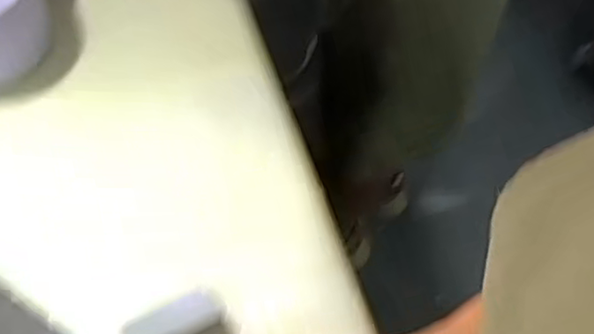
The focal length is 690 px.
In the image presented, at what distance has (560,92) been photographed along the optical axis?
1.61m

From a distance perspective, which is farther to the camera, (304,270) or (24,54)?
(24,54)

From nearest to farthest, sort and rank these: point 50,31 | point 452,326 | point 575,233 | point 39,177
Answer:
point 575,233 < point 452,326 < point 39,177 < point 50,31

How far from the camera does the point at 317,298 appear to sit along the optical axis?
0.53m

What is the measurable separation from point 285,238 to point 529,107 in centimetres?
122.3

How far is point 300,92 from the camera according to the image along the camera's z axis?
1.48 metres

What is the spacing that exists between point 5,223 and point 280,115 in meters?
0.24

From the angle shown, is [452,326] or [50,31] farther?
[50,31]

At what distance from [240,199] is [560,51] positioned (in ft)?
4.10

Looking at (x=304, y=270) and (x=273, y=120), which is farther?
(x=273, y=120)

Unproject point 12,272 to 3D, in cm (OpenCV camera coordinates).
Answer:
(-22.8, 8.6, 57.6)

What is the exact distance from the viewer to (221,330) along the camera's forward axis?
0.49 m

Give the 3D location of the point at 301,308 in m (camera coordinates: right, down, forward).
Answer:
(0.004, 0.107, 0.526)

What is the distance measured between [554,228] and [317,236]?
346mm

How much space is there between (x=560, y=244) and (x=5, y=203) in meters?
0.49

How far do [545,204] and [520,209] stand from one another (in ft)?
0.06

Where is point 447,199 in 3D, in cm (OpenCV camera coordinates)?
(31.9, 6.9, 145.6)

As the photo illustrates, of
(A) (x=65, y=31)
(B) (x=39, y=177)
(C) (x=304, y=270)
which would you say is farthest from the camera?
(A) (x=65, y=31)

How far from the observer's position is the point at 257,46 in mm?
698

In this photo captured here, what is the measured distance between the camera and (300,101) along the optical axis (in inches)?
59.45

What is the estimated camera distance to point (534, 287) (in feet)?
0.75

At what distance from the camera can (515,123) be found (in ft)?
5.40

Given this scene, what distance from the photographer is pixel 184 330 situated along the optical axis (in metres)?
0.49
